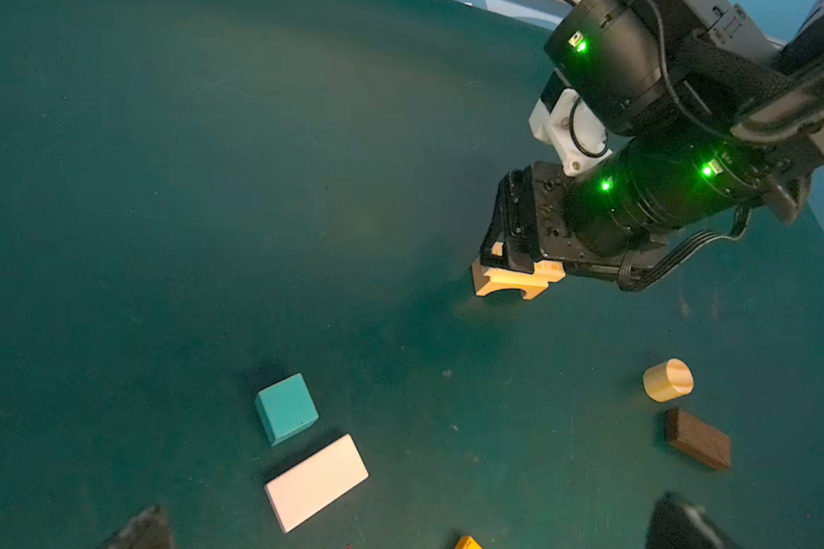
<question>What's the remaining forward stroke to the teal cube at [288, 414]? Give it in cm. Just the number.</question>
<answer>16.3</answer>
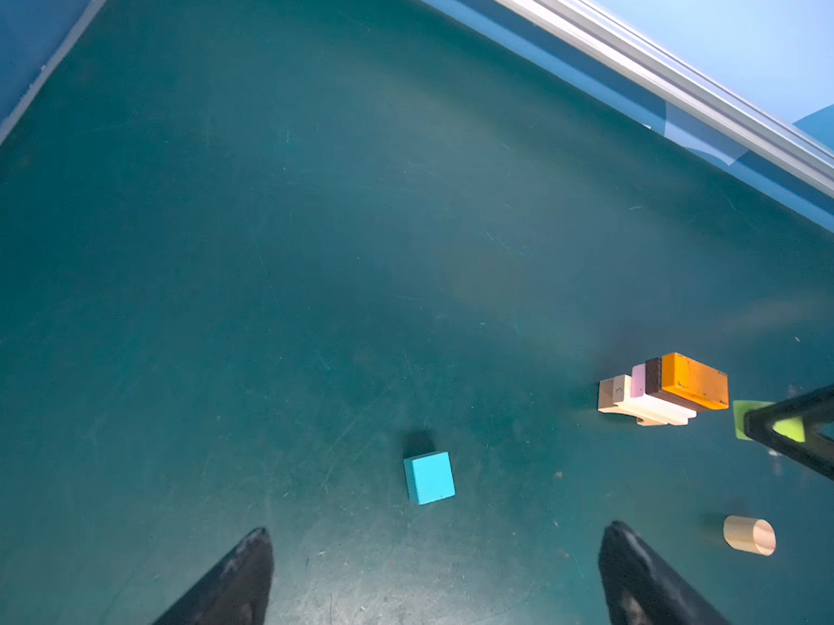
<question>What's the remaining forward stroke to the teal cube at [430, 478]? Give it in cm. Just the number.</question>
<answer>13.6</answer>
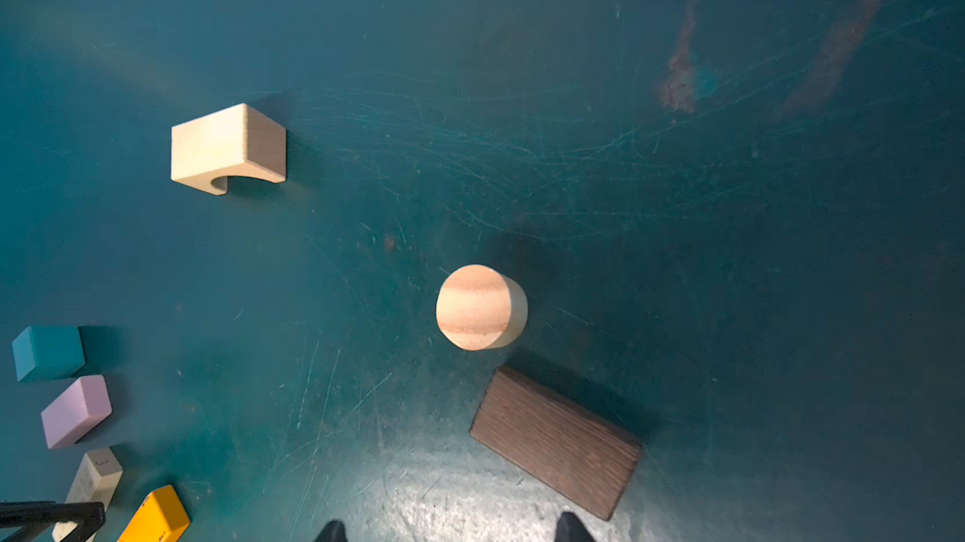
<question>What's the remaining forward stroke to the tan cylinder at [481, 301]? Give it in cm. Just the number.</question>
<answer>7.2</answer>
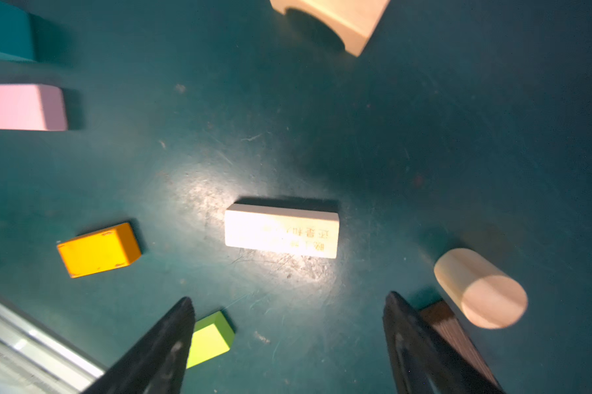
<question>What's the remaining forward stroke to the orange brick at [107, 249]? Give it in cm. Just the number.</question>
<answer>7.0</answer>
